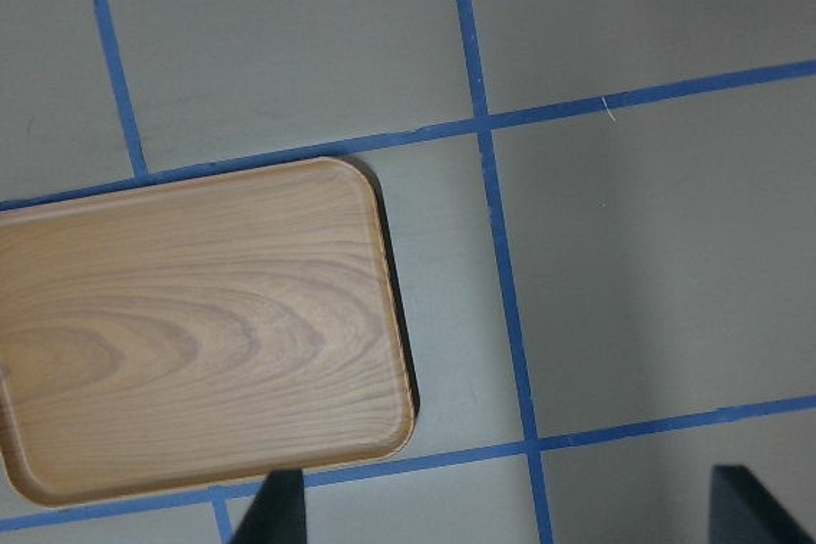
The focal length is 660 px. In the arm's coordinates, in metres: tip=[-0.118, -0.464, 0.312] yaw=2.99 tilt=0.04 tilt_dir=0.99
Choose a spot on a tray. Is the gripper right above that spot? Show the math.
Tray: pixel (194, 332)
Going straight down, the gripper lands at: (477, 260)
Gap right in the picture ≈ -0.206 m
Gap up in the picture ≈ -0.051 m
Picture right, in the arm's axes = (cos(yaw), sin(yaw)) = (cos(2.99), sin(2.99)) = (-0.989, 0.151)
Picture up, in the arm's axes = (-sin(yaw), cos(yaw)) = (-0.151, -0.989)
Move = gap right × picture right + gap up × picture up = -0.206 × (-0.989, 0.151) + (-0.051) × (-0.151, -0.989) = (0.211, 0.019) m
New position = tip + move = (-0.118, -0.464) + (0.211, 0.019) = (0.093, -0.445) m
Length of the move = √(0.211² + 0.019²) = 0.212 m
Lined up (within 0.02 m)? 0.212 ≥ 0.02, so no
